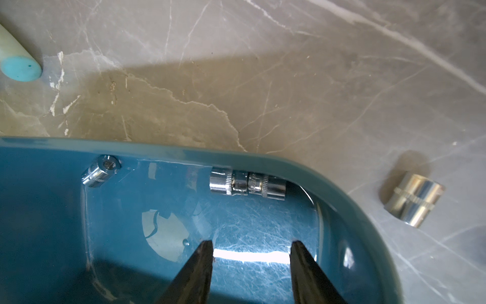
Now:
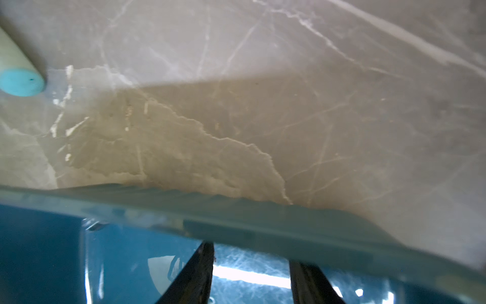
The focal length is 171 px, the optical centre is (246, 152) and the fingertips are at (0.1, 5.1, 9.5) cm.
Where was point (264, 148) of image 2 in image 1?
[221, 106]
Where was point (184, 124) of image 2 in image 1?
[157, 93]
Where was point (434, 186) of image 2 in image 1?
[349, 123]
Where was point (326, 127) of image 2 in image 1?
[267, 84]
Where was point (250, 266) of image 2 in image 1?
[215, 212]
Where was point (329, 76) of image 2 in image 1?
[267, 41]
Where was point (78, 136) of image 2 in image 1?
[73, 113]
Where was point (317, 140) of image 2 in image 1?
[261, 96]
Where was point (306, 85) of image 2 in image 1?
[250, 50]
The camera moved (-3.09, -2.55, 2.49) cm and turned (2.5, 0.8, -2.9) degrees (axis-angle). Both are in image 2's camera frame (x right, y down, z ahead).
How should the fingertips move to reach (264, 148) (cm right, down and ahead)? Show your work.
Match in image 1: (221, 106)
Lens distortion: small
Without the rotation = (221, 106) rotated by (-2.5, -0.8, 2.9) degrees = (221, 113)
Shift in x = 221 − 264 = -43 px
Pixels from centre = 221 − 246 = -25 px
Depth = (focal length × move right − pixels from centre × move ahead) ÷ shift = (171 × (-3.09) − (-25) × 2.49) ÷ (-43) = (-528.39 − (-62.25)) ÷ (-43) = -466.14 ÷ (-43) = 10.8 cm
Right of the camera = (x − centre x) × depth ÷ focal length = (264 − 246) × 10.8 ÷ 171 = 1.1 cm
Down from the camera = (y − centre y) × depth ÷ focal length = (148 − 152) × 10.8 ÷ 171 = -0.3 cm
Offset = (right, down, depth) − fingertips = (1.1, -0.3, 10.8) − (0.1, 5.1, 9.5) = (1.0, -5.4, 1.3) cm
Is that point where the fingertips would close? no
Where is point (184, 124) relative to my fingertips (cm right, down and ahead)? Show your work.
Match in image 1: (157, 93)
Lens distortion: small, but non-square pixels can throw off triangulation
Depth ≈ 12.0 cm
Right of the camera = (x − centre x) × depth ÷ focal length = (184 − 246) × 12.0 ÷ 171 = -4.4 cm
Down from the camera = (y − centre y) × depth ÷ focal length = (124 − 152) × 12.0 ÷ 171 = -2.0 cm
Offset = (right, down, depth) − fingertips = (-4.4, -2.0, 12.0) − (0.1, 5.1, 9.5) = (-4.5, -7.1, 2.5) cm
Is that point where the fingertips would close? no
